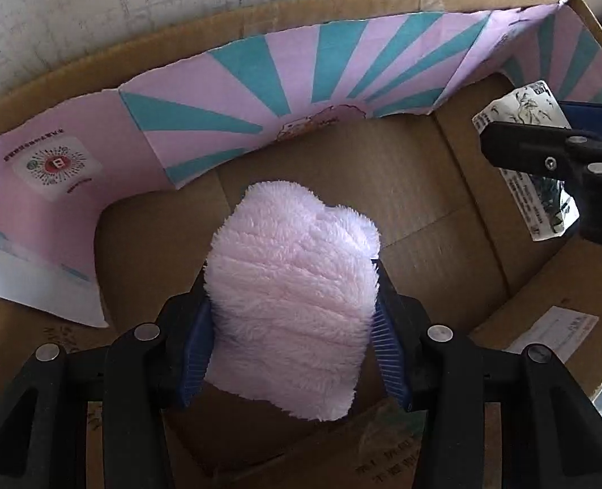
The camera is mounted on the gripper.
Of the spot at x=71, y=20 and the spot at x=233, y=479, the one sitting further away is the spot at x=233, y=479.
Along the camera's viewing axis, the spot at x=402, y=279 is 17.2 cm out.
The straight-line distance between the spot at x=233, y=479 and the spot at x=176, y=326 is 11.6 cm.
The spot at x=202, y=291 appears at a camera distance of 9.8 cm.
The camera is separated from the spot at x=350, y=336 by 9.3 cm.
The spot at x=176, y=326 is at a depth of 8.3 cm.
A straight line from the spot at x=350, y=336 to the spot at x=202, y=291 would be 4.3 cm long.
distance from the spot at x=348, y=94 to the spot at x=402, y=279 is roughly 9.3 cm
